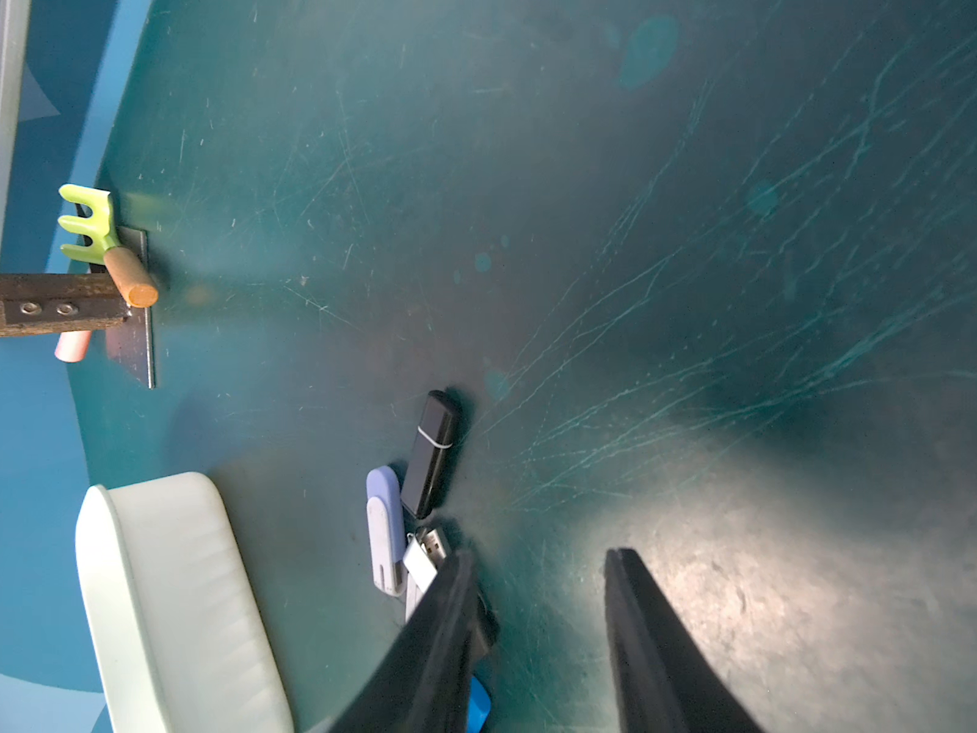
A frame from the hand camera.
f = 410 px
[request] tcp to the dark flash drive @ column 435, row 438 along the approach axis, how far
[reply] approximately 8.2 cm
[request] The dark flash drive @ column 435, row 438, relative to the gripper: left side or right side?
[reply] left
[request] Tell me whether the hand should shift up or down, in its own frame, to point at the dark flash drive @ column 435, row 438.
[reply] down
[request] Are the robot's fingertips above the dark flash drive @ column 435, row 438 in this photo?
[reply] no
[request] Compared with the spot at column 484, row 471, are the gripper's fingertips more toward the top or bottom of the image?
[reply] bottom
